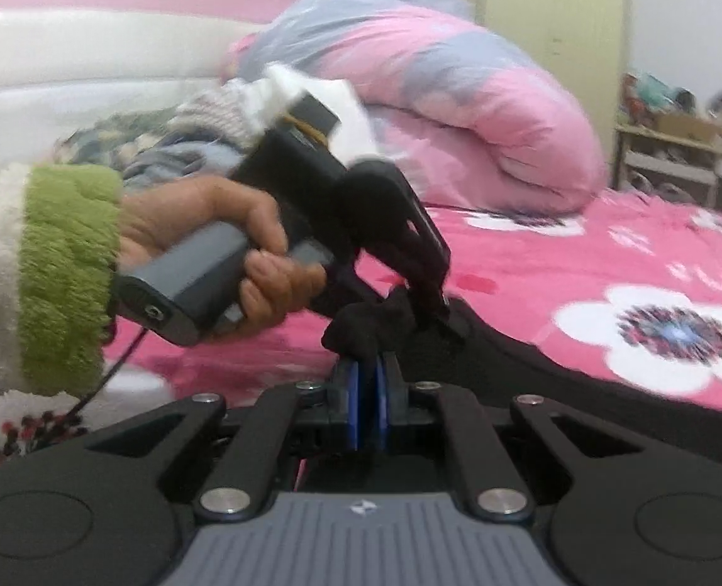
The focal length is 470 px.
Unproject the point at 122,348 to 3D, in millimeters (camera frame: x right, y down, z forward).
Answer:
(-180, 45, 322)

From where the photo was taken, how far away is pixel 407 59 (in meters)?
0.759

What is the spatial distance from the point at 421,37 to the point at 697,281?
2.056 feet

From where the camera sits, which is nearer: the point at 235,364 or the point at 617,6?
the point at 235,364

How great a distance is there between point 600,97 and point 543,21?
1.480ft

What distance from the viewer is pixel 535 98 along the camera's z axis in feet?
2.271

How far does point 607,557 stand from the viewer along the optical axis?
0.149ft

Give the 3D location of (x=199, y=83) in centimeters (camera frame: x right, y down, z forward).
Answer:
(-46.3, -58.9, 118.8)

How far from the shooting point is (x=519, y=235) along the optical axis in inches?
26.86

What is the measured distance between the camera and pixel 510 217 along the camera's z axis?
2.512ft

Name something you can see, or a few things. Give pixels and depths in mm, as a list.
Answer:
- pink flowered bedsheet (670,268): 567 mm

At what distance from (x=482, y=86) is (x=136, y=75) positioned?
0.889 m

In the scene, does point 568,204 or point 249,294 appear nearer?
point 249,294

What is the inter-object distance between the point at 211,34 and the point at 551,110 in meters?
1.014

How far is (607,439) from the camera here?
7.2cm

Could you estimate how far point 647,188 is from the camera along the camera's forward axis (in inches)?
69.35

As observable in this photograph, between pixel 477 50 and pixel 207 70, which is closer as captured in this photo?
pixel 477 50

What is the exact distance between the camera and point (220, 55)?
1228 mm
